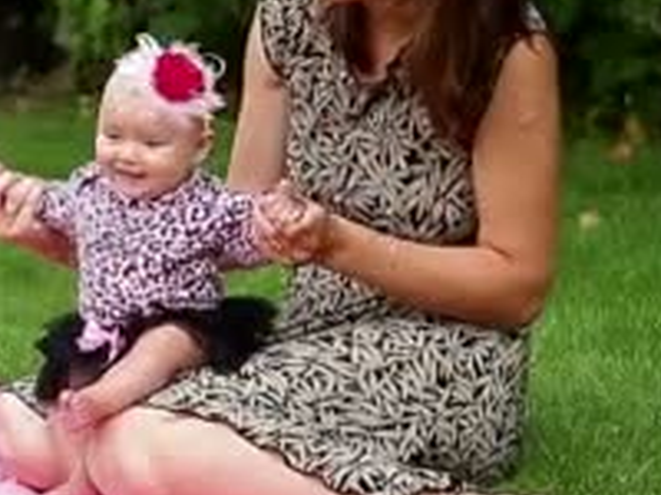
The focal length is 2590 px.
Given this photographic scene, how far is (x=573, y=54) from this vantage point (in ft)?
27.9

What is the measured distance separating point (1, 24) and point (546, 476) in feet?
20.7

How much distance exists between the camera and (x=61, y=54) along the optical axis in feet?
33.1

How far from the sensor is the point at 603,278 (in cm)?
584

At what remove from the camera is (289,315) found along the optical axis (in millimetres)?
4030

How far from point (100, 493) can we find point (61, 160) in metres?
4.19

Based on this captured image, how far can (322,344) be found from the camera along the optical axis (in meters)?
3.83

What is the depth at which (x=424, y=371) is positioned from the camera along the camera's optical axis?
12.5 feet

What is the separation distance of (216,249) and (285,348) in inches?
7.3

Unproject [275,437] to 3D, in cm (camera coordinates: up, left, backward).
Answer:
(-26, 8, -359)

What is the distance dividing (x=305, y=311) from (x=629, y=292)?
1.81 metres

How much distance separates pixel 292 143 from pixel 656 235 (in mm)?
2515

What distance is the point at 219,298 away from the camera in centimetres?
388

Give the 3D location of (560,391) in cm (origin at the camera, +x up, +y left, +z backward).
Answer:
(-25, -41, -463)

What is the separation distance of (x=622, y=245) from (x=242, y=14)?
9.25ft

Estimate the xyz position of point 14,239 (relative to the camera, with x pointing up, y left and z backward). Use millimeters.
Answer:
(13, 465, -3802)

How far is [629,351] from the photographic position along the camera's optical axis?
5.03 m

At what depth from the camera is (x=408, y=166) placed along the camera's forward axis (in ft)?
12.8
